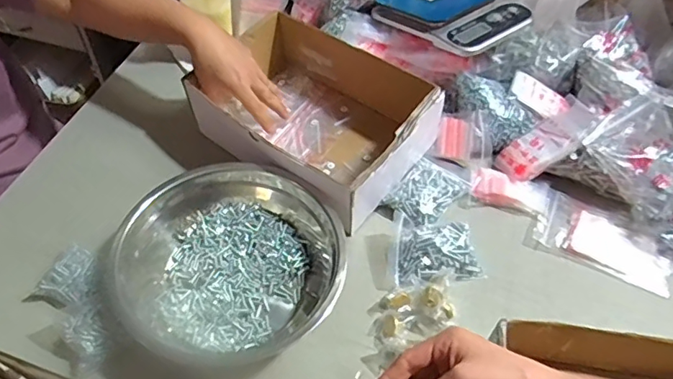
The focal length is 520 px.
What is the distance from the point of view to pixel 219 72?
26.33 inches

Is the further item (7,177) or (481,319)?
(7,177)

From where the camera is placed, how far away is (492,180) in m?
0.689

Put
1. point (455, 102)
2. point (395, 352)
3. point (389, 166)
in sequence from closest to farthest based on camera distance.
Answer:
point (395, 352) < point (389, 166) < point (455, 102)

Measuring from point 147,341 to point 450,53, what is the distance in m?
0.519

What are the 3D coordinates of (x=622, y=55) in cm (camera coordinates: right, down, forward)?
(38.2, -17.9, 73.3)

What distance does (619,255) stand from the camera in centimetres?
65.1

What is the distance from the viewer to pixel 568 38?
75.0cm

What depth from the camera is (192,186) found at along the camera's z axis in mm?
600

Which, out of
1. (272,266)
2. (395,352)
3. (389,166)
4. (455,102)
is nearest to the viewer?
(395,352)

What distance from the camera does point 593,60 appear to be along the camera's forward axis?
73.1 cm

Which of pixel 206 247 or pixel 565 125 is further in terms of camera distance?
pixel 565 125

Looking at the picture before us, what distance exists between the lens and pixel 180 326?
547 millimetres

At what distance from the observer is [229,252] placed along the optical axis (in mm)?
622

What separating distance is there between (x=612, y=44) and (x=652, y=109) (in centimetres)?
10.9

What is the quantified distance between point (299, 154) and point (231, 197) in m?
0.117

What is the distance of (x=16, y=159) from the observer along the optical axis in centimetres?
83.1

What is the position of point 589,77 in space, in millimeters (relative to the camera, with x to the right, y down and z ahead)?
(344, -152, 742)

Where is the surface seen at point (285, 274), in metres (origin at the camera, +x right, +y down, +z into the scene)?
(-0.060, 0.100, 0.609)

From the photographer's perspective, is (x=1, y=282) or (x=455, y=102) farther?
(x=455, y=102)

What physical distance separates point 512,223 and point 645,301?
0.543 feet

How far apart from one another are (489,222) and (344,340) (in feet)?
0.804

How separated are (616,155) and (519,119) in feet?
0.413
